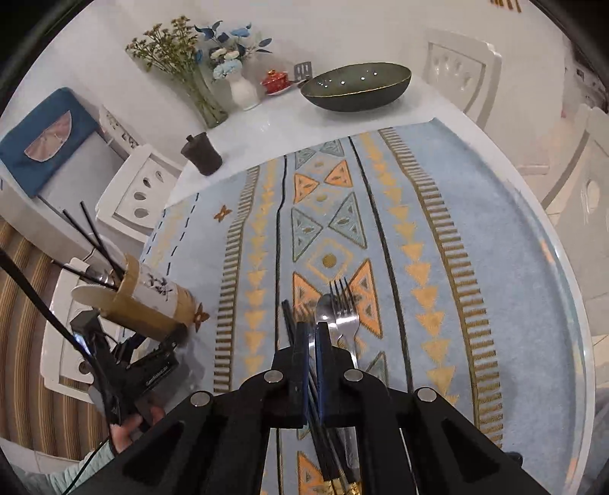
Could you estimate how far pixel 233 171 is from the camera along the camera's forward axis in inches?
18.99

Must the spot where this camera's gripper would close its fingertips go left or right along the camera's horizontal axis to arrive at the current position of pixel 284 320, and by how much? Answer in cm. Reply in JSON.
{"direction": "left", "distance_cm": 2.4}

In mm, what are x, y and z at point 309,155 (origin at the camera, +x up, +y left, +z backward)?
(210, -8, -401)

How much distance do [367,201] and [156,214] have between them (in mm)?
639

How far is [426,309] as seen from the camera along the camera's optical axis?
0.664 ft

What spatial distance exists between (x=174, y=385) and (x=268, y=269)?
21.7 centimetres

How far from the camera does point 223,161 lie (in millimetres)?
535

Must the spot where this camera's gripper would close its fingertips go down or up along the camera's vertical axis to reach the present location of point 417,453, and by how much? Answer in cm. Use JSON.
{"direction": "down", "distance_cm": 1.9}

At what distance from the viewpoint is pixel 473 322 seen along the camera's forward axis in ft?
0.579

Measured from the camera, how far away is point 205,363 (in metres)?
0.264

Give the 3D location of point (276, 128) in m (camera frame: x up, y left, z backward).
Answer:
(0.362, 0.075, -0.525)

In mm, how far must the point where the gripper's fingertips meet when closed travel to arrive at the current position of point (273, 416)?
68

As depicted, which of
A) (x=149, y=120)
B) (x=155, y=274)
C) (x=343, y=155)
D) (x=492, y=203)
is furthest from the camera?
(x=149, y=120)

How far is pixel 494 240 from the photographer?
197 mm

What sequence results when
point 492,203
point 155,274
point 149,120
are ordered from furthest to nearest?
1. point 149,120
2. point 155,274
3. point 492,203

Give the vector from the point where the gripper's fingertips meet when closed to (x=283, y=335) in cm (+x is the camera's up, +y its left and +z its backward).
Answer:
(-3.6, 2.5, -11.7)

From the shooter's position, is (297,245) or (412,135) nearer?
(297,245)

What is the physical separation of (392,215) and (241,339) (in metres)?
0.234

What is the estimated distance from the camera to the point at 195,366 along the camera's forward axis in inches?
10.52

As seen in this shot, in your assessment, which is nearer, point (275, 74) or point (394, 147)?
point (394, 147)

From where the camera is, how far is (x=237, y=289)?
30.0 centimetres

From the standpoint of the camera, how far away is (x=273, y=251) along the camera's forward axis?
306 mm

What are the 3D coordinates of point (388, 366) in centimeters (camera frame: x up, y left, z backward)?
(-9.0, -7.6, -19.3)

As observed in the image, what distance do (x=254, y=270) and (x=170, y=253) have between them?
0.232 m

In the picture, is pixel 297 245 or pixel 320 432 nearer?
pixel 320 432

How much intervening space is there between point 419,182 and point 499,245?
132mm

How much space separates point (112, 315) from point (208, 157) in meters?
0.435
